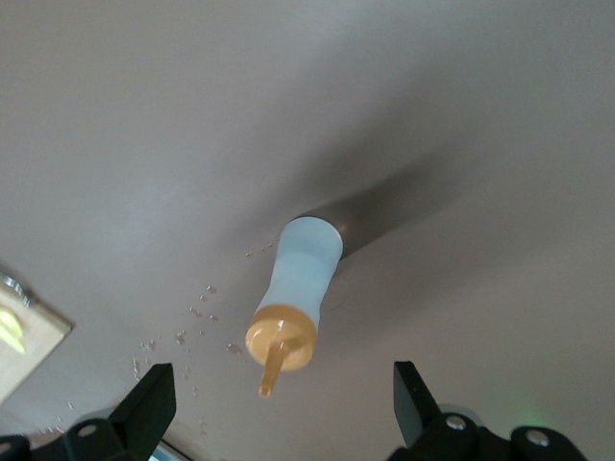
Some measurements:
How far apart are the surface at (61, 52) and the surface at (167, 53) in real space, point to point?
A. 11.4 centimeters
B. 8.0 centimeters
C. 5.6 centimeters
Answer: A
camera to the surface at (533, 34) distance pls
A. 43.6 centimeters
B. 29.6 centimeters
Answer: B
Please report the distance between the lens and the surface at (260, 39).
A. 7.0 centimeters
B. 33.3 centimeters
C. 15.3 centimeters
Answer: B
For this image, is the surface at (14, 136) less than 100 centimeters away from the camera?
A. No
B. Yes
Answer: B
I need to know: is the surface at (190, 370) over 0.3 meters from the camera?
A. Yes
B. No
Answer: A
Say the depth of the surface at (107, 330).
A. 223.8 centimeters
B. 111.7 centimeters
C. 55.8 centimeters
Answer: C
